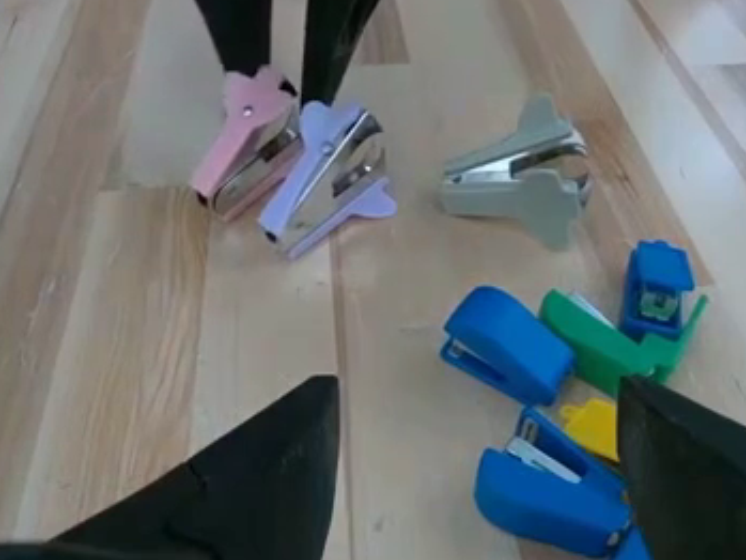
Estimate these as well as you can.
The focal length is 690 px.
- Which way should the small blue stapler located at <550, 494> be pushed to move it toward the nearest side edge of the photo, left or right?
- right
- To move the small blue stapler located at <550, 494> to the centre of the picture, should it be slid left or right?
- left
